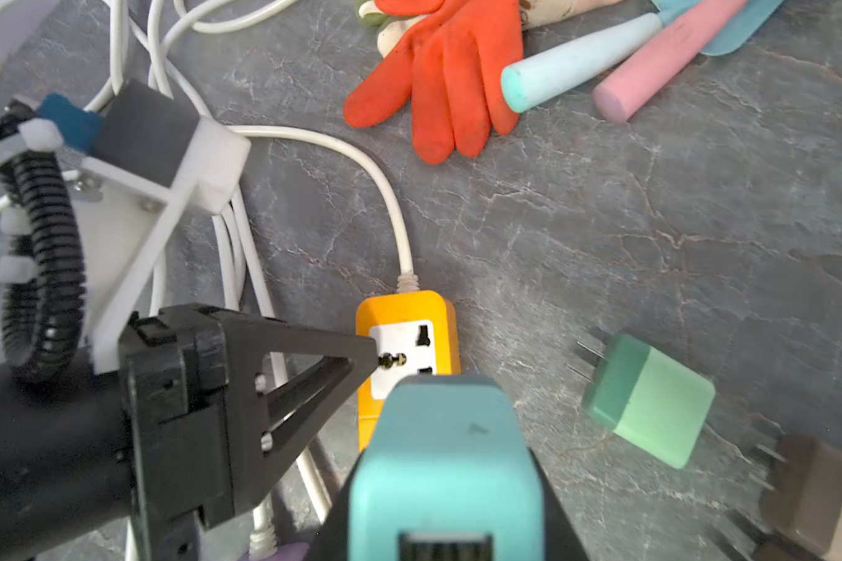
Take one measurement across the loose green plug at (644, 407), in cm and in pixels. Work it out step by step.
Real size ~ 4.1 cm
Edges: (626, 440), (673, 359)
Size in the image = sqrt((673 - 626)**2 + (440 - 359)**2) = 94 px
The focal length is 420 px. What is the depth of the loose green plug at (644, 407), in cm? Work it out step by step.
Distance = focal length * real size / size in the image = 420 * 4.1 / 94 = 18.3 cm
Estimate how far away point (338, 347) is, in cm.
19.1
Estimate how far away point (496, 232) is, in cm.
25.1
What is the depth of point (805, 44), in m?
0.249
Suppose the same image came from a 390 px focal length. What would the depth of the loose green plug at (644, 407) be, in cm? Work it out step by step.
Distance = focal length * real size / size in the image = 390 * 4.1 / 94 = 17.0 cm
